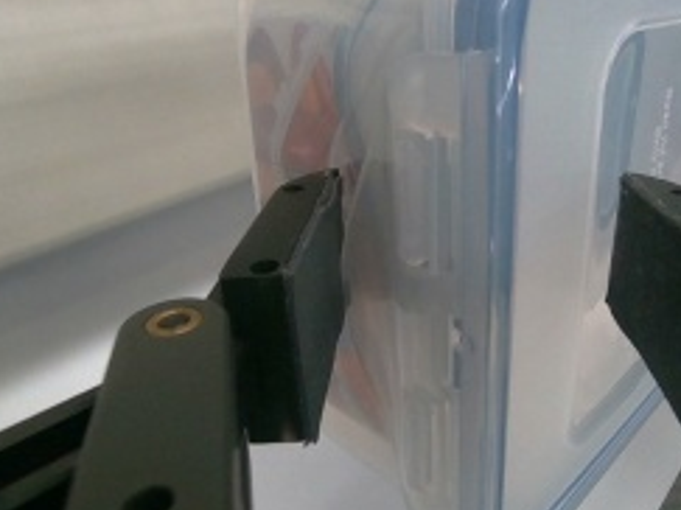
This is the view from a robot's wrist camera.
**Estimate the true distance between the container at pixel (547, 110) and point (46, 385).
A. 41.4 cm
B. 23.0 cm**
B.

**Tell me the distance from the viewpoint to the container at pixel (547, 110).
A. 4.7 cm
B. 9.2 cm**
B.

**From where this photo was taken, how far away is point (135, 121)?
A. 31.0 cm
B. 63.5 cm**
A.

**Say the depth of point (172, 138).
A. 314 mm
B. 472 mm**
A.

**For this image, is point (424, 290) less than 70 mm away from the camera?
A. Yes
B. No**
B.

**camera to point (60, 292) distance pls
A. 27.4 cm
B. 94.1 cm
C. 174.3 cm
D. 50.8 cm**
A.

